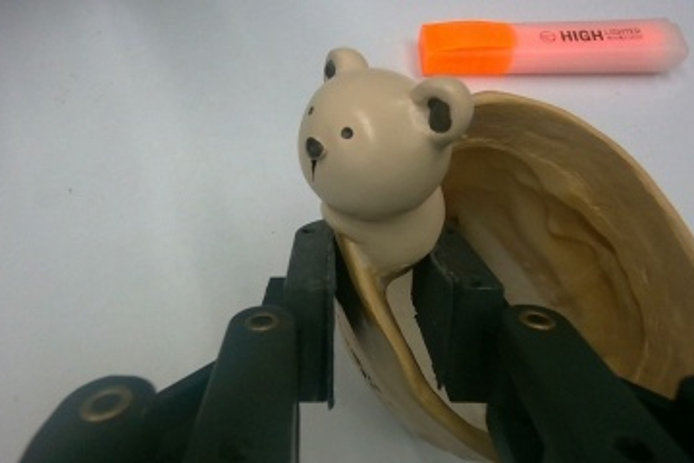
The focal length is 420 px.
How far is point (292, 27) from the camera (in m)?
0.210
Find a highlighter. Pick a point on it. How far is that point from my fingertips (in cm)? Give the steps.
Where the fingertips would meet: at (369, 255), depth ≈ 11.2 cm
Highlighter: at (465, 47), depth ≈ 18.7 cm
Forward = object depth − fingertip depth = 18.7 − 11.2 = 7.5 cm
Right of the fingertips ≈ 4.9 cm
Down from the fingertips ≈ -8.9 cm
Straight-line distance = √(forward² + right² + down²) = √(7.5² + 4.9² + (-8.9)²) = 12.6 cm
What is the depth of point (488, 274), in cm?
7.8
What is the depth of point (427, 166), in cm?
6.3
